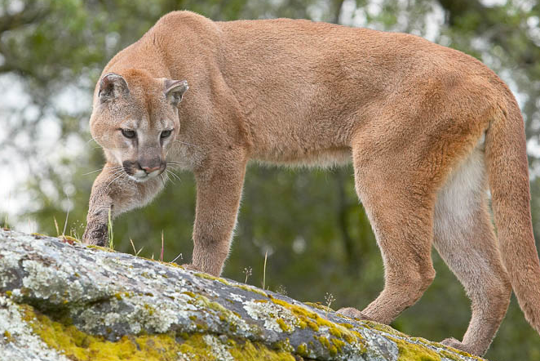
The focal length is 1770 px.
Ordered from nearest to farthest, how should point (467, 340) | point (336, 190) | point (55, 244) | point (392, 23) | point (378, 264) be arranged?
point (55, 244)
point (467, 340)
point (392, 23)
point (378, 264)
point (336, 190)

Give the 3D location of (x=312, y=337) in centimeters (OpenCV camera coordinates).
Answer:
(18, 66, 739)

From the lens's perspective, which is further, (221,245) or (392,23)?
(392,23)

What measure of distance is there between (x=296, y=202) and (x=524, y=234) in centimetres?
2487

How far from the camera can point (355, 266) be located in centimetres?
3707

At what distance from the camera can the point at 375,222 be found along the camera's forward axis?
12.0 metres

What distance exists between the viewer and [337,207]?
116 ft

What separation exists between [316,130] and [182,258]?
1337cm

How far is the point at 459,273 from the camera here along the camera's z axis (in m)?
12.6

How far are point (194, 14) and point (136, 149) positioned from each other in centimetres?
215

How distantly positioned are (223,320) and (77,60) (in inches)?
810

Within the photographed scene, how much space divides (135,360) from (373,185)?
5.96 m

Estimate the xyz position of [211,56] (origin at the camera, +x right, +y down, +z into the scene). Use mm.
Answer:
(-454, -962, 13749)

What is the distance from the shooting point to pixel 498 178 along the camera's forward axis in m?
11.8

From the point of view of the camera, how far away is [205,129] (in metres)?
13.1

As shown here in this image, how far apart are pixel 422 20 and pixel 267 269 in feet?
42.5

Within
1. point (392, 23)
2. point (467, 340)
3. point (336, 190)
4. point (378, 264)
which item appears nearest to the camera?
point (467, 340)

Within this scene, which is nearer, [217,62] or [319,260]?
[217,62]

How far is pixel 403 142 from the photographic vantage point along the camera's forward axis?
39.2ft

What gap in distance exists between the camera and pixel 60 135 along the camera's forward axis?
31385mm

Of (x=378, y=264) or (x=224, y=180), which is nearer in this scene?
(x=224, y=180)

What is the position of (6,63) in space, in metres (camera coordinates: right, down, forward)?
(-4.99, -2.22, 33.34)

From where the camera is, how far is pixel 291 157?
13.4 meters
